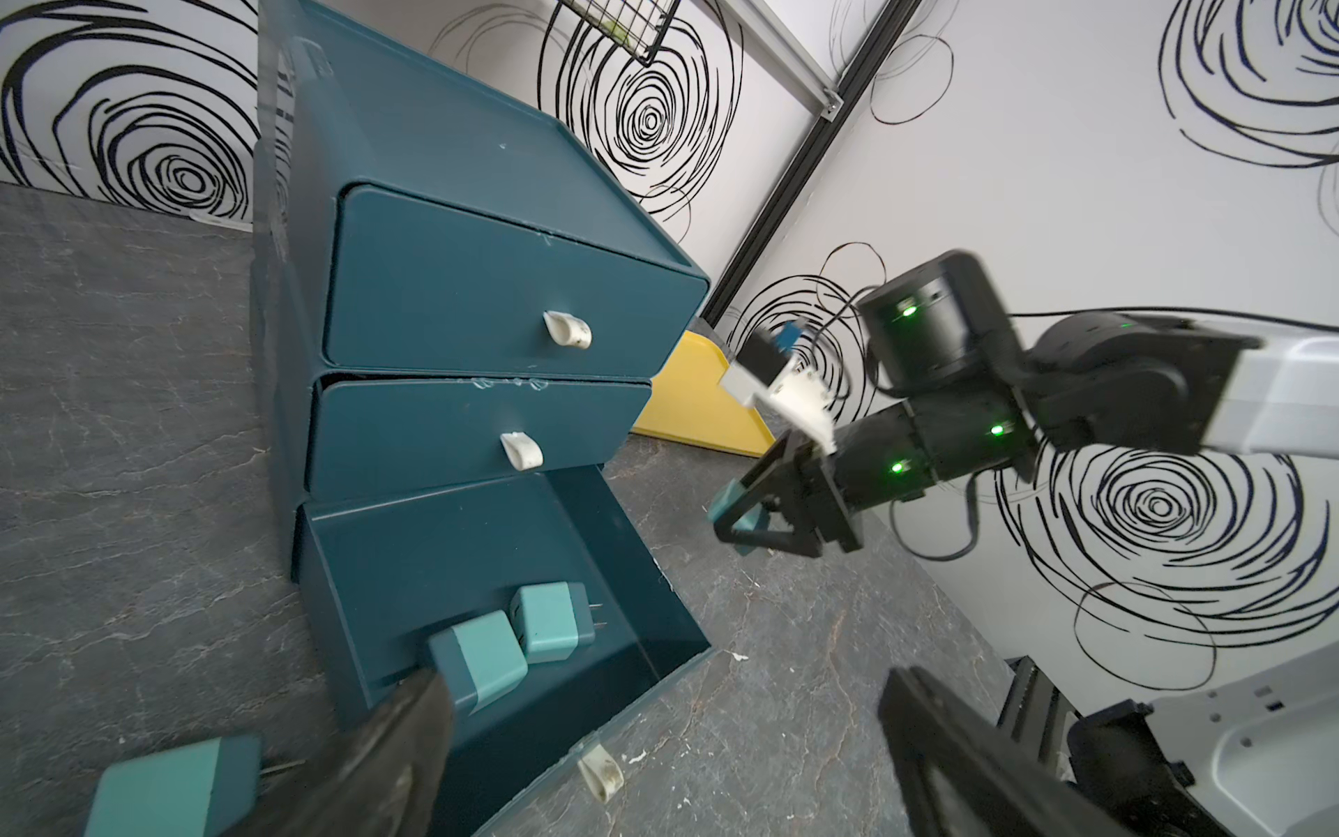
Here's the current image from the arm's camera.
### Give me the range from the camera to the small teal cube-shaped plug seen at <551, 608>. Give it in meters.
approximately 0.301 meters

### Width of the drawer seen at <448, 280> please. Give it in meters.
approximately 0.069 meters

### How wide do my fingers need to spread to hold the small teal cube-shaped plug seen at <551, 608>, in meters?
approximately 0.049 meters

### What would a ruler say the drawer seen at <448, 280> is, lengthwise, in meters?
approximately 0.178 meters

